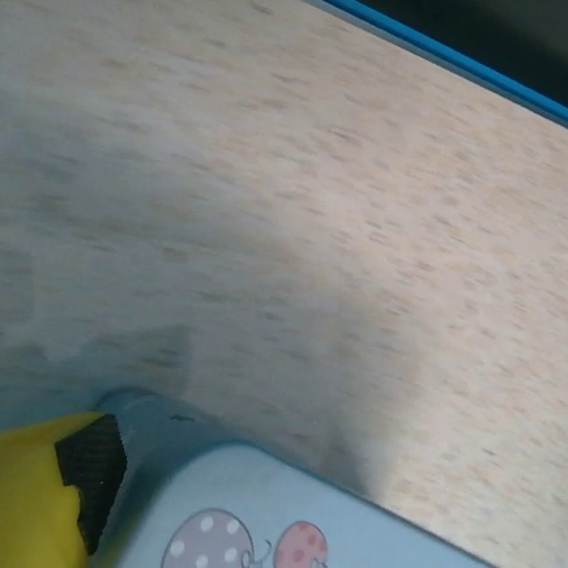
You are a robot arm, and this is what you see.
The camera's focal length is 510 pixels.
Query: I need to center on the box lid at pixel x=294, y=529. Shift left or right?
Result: left
